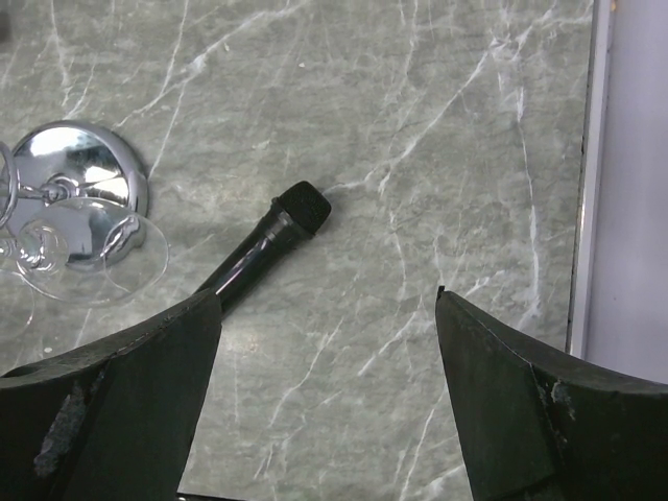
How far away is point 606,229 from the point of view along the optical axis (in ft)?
1.239

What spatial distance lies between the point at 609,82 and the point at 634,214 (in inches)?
4.89

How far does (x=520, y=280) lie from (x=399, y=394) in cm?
15.7

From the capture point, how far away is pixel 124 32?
0.406 metres

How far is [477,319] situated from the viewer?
0.109m

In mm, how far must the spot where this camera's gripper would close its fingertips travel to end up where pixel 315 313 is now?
254

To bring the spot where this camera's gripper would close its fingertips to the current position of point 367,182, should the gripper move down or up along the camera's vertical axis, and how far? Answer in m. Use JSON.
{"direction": "up", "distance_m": 0.081}

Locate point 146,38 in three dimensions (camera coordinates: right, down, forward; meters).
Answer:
(-0.194, -0.209, 0.405)

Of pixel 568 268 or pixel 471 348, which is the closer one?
pixel 471 348

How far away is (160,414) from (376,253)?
304 mm

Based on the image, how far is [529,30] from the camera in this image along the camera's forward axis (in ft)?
1.234

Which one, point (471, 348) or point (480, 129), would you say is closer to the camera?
point (471, 348)

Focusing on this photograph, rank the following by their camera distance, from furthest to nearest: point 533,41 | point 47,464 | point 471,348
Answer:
point 533,41 → point 471,348 → point 47,464

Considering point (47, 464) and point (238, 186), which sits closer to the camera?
point (47, 464)

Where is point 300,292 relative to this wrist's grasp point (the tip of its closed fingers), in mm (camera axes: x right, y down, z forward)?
(-35, 25, 250)

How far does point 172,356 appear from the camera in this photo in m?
0.107

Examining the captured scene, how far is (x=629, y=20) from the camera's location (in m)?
0.368

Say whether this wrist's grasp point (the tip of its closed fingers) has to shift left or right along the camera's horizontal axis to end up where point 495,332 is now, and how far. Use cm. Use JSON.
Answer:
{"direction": "right", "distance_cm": 4.3}

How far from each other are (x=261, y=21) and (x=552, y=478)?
1.416ft

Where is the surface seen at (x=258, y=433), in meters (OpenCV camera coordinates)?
(-0.083, 0.184, 0.406)

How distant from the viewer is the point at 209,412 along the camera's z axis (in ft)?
1.343

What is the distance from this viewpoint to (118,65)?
1.337 ft

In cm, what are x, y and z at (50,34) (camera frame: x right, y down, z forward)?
(-29.5, -21.6, 41.2)

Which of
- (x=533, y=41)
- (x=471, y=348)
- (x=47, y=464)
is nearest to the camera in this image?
(x=47, y=464)

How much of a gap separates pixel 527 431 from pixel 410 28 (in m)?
0.393

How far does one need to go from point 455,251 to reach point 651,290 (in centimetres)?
16.9

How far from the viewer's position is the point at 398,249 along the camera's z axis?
39.0cm
